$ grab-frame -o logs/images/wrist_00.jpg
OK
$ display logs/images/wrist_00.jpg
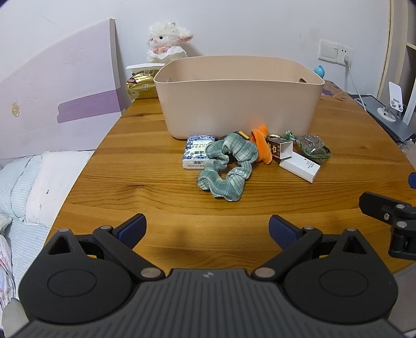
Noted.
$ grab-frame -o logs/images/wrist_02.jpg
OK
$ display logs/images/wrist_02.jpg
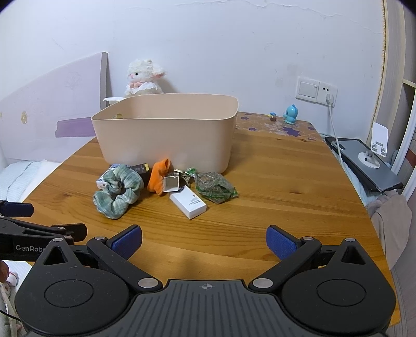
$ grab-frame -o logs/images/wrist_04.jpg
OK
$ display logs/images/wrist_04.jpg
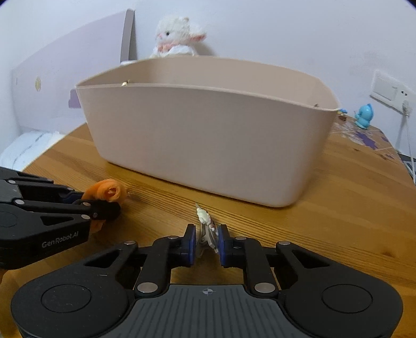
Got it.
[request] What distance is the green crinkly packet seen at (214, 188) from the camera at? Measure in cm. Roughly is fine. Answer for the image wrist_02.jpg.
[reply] It's 31cm away.
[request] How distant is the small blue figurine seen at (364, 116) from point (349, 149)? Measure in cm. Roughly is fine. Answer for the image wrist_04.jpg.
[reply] It comes to 20cm.
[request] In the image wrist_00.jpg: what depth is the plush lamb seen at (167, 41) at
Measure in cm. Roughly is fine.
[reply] The plush lamb seen at (167, 41) sits about 52cm away.
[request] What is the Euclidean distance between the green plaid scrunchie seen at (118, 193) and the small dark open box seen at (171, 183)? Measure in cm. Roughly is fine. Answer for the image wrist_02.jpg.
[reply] Around 10cm.
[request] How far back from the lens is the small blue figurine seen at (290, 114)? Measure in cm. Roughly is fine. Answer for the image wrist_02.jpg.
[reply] Maybe 63cm.
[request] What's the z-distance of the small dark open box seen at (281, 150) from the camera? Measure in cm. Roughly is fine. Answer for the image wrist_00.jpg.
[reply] The camera is 28cm from the small dark open box seen at (281, 150).
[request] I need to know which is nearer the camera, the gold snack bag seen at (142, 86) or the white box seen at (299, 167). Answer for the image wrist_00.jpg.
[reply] Closer: the white box
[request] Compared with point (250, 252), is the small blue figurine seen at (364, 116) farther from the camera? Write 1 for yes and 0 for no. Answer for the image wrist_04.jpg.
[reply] 1
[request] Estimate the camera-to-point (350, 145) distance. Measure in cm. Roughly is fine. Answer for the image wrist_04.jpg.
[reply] It's about 33cm away.
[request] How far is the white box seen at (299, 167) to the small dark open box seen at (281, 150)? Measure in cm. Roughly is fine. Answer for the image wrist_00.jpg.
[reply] About 4cm, straight-line.
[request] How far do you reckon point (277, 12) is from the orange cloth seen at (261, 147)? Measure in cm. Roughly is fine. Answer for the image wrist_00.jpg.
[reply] My estimate is 60cm.
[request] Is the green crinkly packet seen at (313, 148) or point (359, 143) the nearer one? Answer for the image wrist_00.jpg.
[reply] The nearer one is the green crinkly packet seen at (313, 148).
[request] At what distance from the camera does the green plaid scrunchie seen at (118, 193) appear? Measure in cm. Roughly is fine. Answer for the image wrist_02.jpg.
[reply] 32cm, roughly.
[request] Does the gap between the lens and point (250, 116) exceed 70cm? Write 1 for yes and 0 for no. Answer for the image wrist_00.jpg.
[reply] 0
